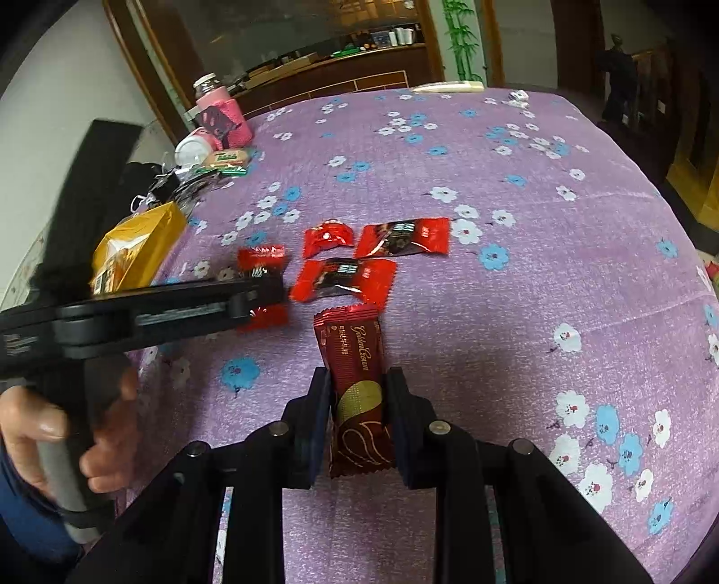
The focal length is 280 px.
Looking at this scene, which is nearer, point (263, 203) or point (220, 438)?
point (220, 438)

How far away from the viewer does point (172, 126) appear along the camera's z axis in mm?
1115

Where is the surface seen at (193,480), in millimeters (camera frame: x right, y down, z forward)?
(-42, 45, 50)

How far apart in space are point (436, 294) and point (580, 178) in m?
0.205

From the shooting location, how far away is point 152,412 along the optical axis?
15.7cm

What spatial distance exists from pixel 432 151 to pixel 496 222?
13.3cm

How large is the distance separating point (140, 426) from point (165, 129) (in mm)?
1768

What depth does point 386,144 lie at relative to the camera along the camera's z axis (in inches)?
11.47

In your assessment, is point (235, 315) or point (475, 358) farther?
point (475, 358)

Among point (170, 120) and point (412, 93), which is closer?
point (412, 93)

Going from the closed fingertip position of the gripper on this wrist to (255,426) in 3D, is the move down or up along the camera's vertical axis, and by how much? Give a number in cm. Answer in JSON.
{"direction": "down", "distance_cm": 3.4}

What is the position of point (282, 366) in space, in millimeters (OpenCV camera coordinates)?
(-45, 38, 158)

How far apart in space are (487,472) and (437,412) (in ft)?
0.195

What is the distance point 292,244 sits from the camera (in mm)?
222

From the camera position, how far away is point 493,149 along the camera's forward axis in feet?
0.777

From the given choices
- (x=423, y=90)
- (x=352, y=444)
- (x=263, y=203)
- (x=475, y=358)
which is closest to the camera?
(x=352, y=444)

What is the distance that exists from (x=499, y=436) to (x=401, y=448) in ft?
0.204

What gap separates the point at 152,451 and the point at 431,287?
0.227 m

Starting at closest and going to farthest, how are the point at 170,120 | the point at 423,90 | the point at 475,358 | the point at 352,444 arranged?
the point at 352,444, the point at 475,358, the point at 423,90, the point at 170,120

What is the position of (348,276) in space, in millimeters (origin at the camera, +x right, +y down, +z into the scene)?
(-6, -16, 166)

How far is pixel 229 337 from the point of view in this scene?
0.181 metres

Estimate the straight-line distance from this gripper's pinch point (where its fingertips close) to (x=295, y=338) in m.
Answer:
0.057

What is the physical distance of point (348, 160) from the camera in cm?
28.7

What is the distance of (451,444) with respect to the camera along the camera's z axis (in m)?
0.067

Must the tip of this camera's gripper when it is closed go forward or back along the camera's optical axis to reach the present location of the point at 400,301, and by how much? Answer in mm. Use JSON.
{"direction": "forward", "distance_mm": 34}

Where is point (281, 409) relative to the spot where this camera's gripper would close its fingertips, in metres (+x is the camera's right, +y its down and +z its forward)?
(-0.044, 0.023, 0.013)

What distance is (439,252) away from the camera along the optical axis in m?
0.176
